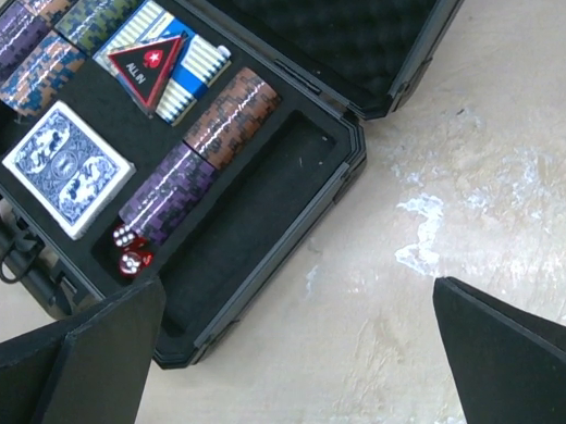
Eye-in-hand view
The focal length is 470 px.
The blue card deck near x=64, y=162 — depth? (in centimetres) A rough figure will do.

35 centimetres

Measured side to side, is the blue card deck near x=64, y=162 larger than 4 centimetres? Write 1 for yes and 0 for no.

1

